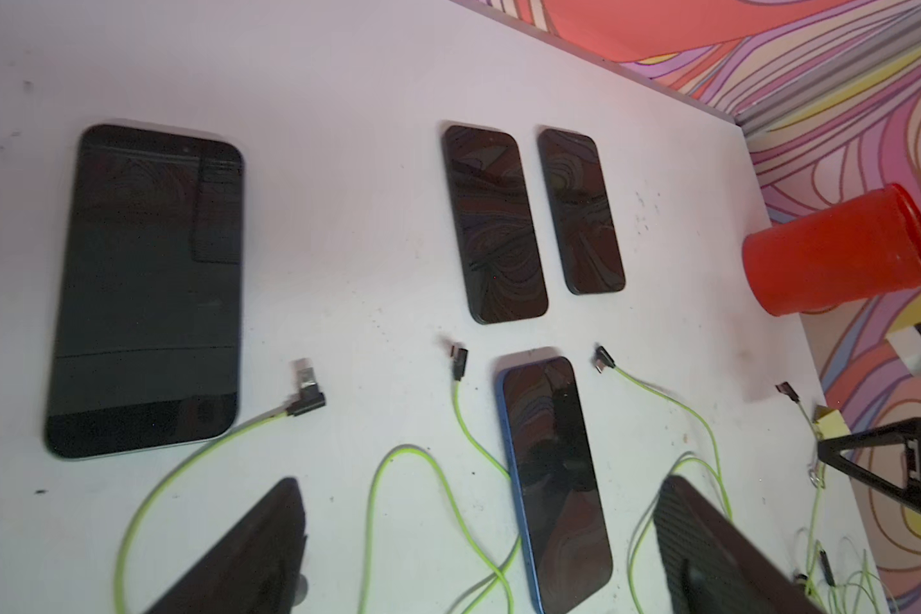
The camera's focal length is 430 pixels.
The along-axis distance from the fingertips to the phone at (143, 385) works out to 0.09 m.
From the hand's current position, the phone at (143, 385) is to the left.
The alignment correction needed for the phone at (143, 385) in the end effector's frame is 0.15 m to the left and 0.05 m down.
